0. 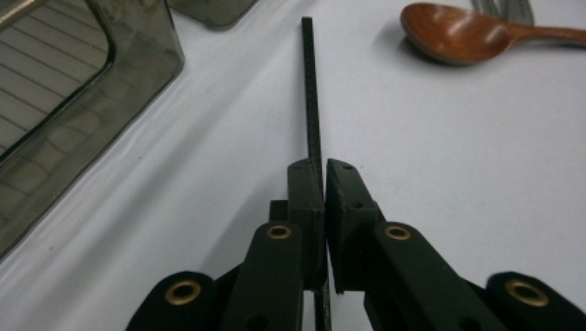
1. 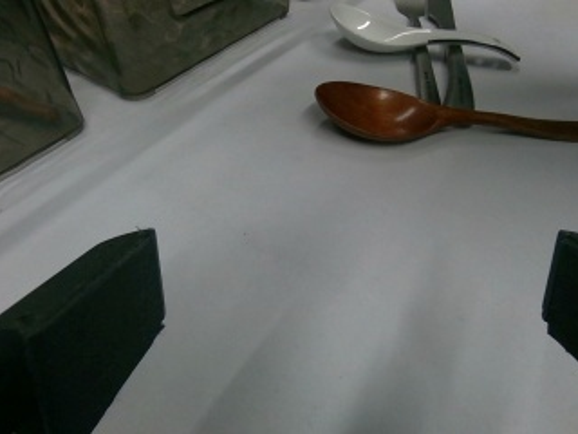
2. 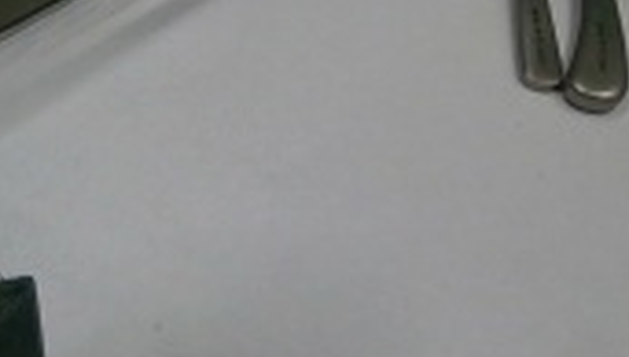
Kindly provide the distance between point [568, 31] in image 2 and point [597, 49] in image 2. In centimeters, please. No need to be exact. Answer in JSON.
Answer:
{"answer_cm": 2}
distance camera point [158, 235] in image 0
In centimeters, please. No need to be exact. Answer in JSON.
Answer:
{"answer_cm": 11}
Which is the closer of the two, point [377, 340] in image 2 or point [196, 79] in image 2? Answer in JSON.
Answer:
{"answer": "point [377, 340] in image 2"}
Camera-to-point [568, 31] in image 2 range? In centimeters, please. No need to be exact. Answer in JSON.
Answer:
{"answer_cm": 26}
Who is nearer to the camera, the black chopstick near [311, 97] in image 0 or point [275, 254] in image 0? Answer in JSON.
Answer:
{"answer": "point [275, 254] in image 0"}
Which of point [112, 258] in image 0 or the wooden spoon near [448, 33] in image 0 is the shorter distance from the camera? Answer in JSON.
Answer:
{"answer": "point [112, 258] in image 0"}
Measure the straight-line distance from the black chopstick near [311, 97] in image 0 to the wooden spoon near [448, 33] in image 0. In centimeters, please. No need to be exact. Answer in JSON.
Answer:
{"answer_cm": 8}
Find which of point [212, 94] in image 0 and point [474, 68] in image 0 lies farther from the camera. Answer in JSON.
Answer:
{"answer": "point [474, 68] in image 0"}
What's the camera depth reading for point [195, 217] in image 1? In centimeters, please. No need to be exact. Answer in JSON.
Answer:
{"answer_cm": 16}
